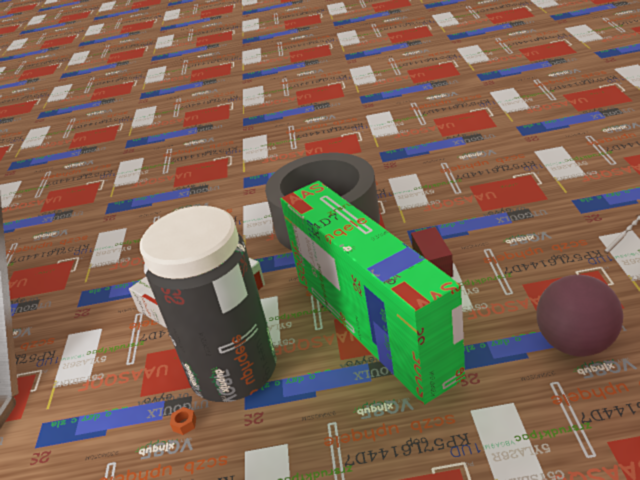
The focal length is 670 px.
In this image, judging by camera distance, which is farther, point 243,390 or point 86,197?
point 86,197

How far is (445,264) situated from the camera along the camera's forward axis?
555 mm

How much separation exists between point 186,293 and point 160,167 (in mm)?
416

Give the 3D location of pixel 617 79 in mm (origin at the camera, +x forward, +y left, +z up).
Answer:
(803, -356, 192)

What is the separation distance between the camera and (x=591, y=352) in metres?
0.453

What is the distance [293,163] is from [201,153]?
0.197 metres

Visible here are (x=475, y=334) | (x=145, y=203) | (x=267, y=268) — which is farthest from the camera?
(x=145, y=203)

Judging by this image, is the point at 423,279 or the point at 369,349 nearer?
the point at 423,279

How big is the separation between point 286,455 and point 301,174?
0.301m

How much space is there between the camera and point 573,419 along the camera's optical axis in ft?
1.427

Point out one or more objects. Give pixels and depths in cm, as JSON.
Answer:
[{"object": "jar", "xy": [209, 302], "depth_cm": 43.1}, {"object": "ball", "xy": [579, 315], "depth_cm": 44.2}]

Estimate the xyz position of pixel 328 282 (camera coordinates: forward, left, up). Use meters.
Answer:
(0.525, -0.007, -0.033)

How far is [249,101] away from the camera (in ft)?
3.025

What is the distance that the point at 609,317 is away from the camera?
1.450 ft

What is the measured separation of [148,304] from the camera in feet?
1.861

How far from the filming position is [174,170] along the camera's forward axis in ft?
2.610

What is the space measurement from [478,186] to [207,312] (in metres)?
0.343

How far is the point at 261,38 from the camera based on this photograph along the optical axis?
1.122 m
